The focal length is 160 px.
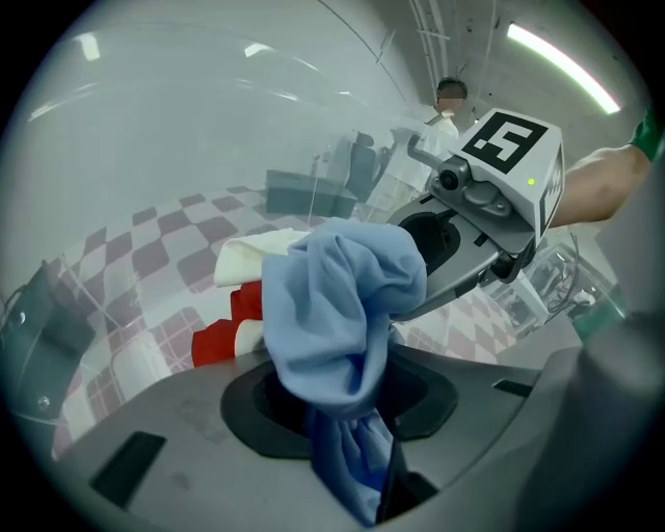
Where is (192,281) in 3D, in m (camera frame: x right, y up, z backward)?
(-0.202, -0.023, -0.177)

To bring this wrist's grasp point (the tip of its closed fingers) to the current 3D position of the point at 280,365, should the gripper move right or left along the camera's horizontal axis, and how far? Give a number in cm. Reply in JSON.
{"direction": "left", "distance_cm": 3.3}

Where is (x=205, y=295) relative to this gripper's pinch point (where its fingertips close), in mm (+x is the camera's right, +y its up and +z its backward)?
(-180, 13, -61)

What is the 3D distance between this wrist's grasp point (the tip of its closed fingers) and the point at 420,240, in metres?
0.117

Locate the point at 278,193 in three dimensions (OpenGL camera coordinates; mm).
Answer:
(-130, 164, -331)

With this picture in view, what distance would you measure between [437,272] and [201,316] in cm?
24.9

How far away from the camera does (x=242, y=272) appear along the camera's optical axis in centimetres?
9.6

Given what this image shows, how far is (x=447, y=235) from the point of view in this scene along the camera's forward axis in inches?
4.46

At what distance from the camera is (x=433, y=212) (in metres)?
0.126

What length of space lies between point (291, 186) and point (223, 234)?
0.187 m

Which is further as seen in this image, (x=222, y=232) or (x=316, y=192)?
(x=316, y=192)

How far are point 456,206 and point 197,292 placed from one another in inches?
12.07

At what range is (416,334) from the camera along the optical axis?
23.7 centimetres

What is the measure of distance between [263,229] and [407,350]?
32.1cm

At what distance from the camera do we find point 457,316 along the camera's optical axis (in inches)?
11.82

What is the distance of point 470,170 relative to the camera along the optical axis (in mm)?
89

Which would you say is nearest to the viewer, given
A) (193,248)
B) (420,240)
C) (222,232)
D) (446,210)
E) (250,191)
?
(446,210)

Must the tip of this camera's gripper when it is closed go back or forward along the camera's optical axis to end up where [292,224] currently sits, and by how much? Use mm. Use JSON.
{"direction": "forward", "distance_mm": 237}

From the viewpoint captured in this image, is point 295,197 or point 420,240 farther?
point 295,197

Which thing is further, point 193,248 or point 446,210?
point 193,248

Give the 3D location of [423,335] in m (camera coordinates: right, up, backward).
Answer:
(0.152, -0.122, -0.239)

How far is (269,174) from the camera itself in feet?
1.255

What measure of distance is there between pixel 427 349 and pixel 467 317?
19.5 cm

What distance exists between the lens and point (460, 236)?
0.100m

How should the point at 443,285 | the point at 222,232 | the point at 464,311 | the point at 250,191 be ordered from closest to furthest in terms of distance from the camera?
the point at 443,285 < the point at 222,232 < the point at 464,311 < the point at 250,191

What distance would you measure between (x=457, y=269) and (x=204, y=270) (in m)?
0.298

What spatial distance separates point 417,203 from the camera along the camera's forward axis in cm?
14.5
